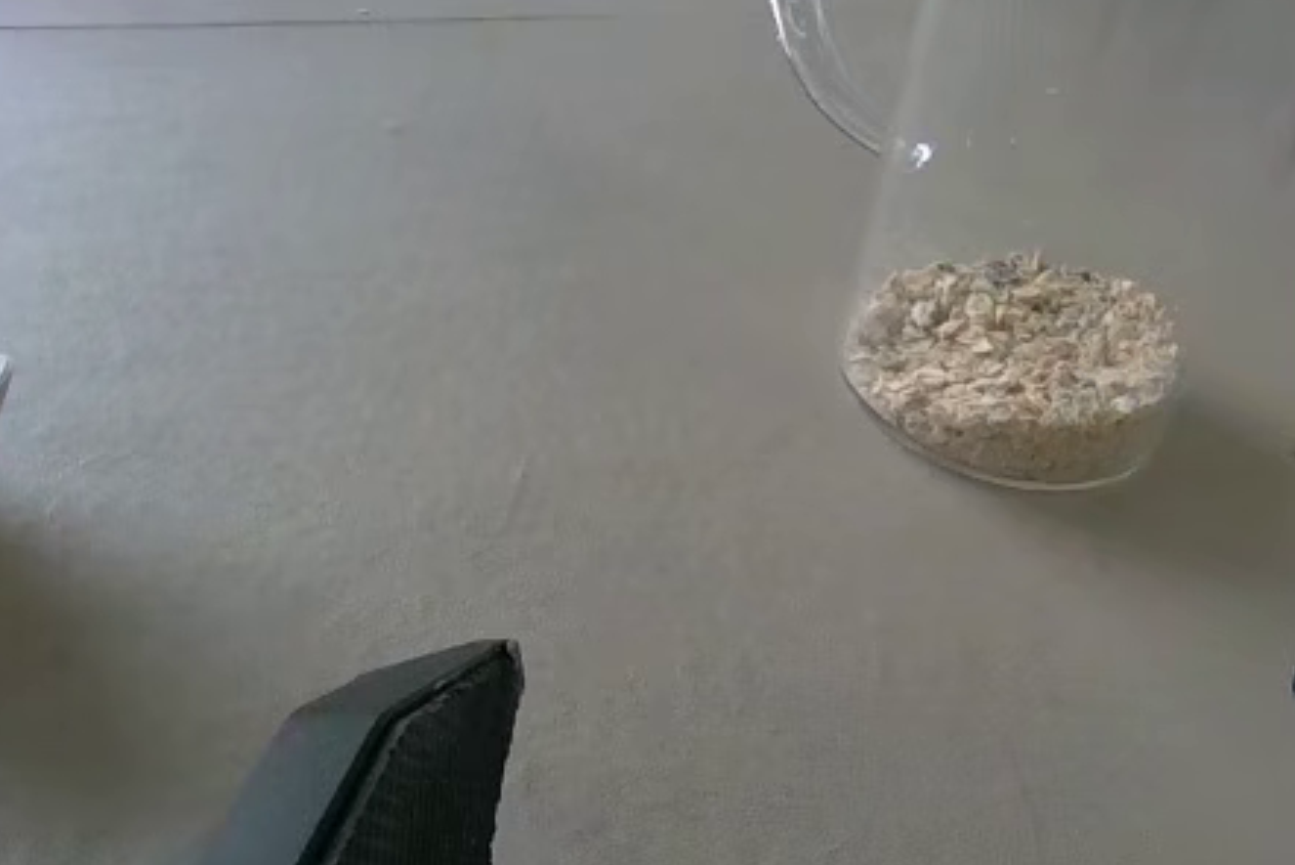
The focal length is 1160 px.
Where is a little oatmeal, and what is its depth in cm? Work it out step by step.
Position in the image: (1015, 365)
Edges: (857, 322), (1163, 405)
Size in pixels = sqrt((1163 - 857)^2 + (405 - 322)^2) = 317 px
Actual size ≈ 5.9 cm
Distance from the camera = focal length * actual size / size in pixels = 1160 * 5.9 / 317 = 21.6 cm
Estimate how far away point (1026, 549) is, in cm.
19.0
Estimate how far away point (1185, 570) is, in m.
0.19
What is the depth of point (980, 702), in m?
0.17
